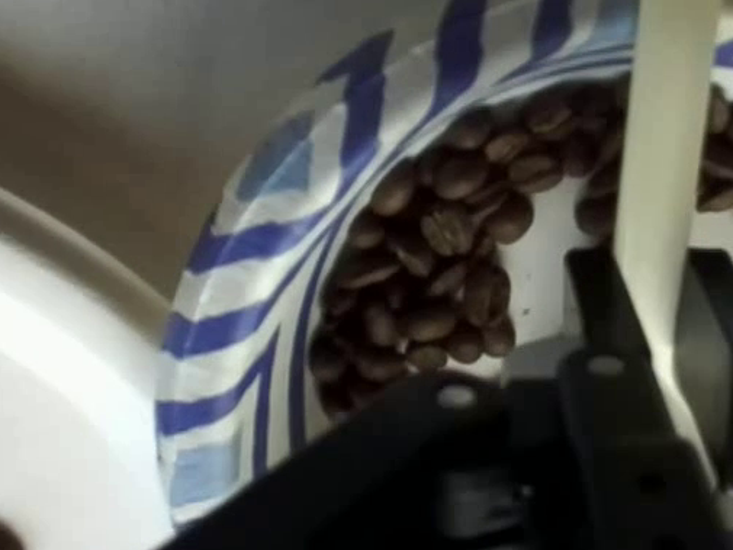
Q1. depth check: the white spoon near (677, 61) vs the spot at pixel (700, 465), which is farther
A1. Probably the white spoon near (677, 61).

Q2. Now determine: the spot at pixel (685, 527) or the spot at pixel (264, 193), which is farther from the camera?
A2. The spot at pixel (264, 193) is further away.

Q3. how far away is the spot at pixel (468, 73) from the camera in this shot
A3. Maybe 13.7 centimeters.

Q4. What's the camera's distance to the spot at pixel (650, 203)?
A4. 14.6 centimeters, roughly.

